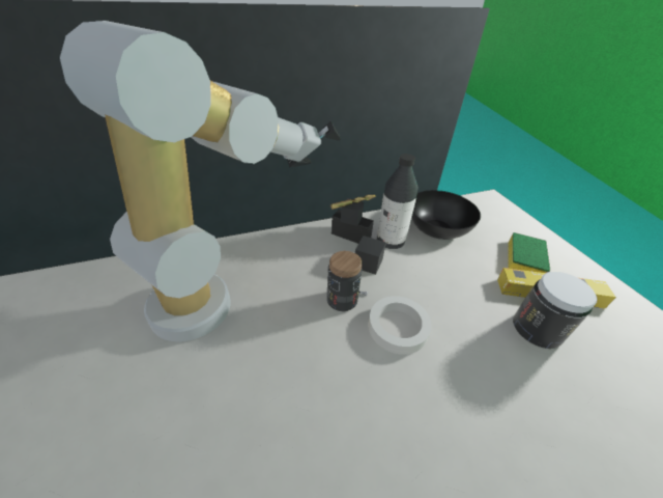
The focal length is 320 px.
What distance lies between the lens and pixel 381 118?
97.3cm

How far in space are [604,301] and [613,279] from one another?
0.119 m

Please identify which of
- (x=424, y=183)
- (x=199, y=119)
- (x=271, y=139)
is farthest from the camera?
(x=424, y=183)

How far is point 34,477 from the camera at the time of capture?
0.389m

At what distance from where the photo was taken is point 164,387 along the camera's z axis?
478 mm

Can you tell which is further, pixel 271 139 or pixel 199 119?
pixel 271 139

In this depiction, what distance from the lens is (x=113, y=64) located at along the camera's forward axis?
0.301 m

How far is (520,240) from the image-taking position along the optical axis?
73.2 centimetres

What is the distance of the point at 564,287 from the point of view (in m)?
0.507

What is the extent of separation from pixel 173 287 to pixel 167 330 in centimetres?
10.3

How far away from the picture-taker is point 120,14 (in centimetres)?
63.8

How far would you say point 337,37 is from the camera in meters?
0.794

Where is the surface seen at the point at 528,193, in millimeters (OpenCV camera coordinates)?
(1561, -438, 2516)

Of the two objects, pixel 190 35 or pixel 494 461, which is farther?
pixel 190 35

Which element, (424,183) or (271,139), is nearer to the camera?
(271,139)

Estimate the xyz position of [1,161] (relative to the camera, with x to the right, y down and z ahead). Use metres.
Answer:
(-0.752, -0.200, 0.725)

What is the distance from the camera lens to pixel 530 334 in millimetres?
545

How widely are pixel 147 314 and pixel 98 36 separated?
395 millimetres

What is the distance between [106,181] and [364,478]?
0.887m

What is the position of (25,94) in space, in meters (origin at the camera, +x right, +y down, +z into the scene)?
(-0.642, -0.323, 0.667)

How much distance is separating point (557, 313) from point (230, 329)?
53.5 centimetres

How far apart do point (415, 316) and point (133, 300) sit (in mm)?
529

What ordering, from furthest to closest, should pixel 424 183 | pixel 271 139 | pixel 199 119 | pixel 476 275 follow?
pixel 424 183, pixel 476 275, pixel 271 139, pixel 199 119
